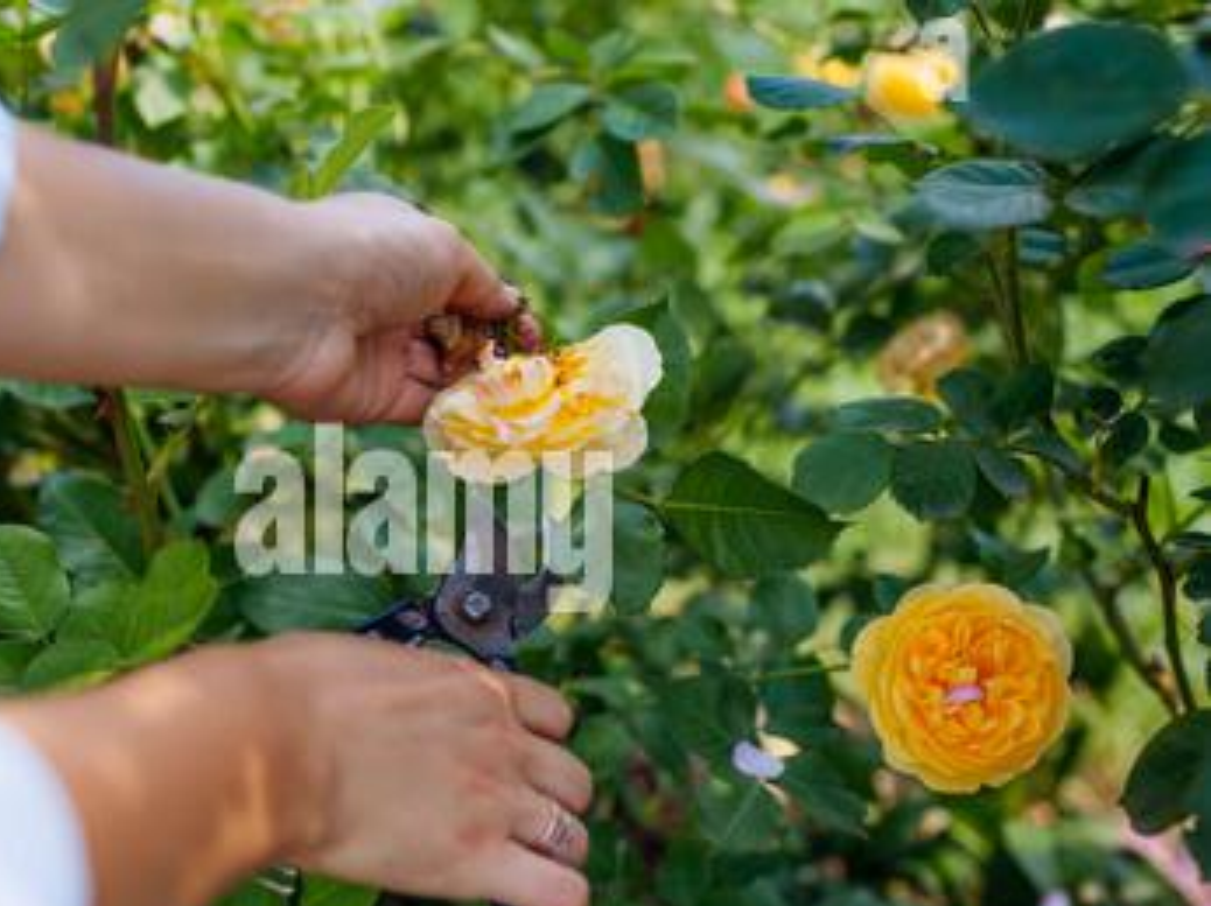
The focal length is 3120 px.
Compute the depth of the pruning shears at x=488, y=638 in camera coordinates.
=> 114.8cm
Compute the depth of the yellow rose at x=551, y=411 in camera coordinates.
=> 112.1cm
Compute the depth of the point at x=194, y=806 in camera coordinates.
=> 89.3cm
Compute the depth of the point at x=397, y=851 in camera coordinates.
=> 99.4cm
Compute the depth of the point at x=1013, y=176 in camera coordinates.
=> 111.5cm
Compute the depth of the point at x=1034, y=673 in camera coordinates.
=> 117.1cm
